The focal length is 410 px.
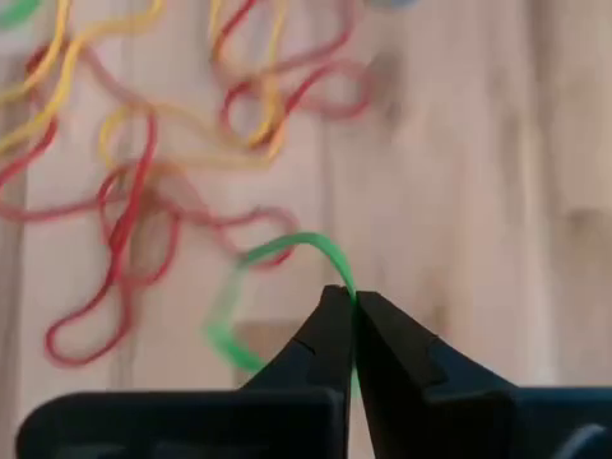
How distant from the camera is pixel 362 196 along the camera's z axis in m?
0.172

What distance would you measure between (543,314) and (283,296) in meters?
0.106

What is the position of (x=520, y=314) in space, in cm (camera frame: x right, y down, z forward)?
(8.7, 3.4, 16.4)

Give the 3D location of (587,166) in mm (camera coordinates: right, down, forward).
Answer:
(120, -27, 171)

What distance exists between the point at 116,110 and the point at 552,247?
0.633ft

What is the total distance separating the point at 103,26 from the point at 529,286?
213 mm

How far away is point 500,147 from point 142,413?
17.6 cm

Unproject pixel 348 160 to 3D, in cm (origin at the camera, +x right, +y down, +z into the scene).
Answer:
(1.8, -2.9, 17.4)

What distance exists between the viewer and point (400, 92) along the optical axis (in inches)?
6.94

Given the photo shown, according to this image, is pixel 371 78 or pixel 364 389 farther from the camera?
pixel 371 78

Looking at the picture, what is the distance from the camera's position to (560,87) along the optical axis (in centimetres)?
17.5

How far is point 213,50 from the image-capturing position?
0.180 metres

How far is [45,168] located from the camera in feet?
0.578

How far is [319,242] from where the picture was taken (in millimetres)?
170

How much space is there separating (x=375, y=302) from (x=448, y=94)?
12.0 centimetres

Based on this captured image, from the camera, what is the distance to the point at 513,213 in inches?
6.68

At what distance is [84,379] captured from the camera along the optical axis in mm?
166

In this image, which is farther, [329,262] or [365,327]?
[329,262]

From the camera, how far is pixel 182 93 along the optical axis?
7.01 inches

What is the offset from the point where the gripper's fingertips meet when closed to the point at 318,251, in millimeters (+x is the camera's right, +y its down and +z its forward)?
(-8, -10, 61)

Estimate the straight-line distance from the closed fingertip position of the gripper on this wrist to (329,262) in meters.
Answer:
0.061

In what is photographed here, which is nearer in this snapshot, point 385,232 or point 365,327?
point 365,327

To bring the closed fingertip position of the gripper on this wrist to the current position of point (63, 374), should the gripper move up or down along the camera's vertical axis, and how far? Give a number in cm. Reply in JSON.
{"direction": "down", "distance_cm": 3.9}

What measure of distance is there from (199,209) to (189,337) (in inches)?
2.05

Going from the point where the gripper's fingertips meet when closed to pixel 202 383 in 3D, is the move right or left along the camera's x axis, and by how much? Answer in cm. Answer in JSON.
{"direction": "left", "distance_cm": 5.5}
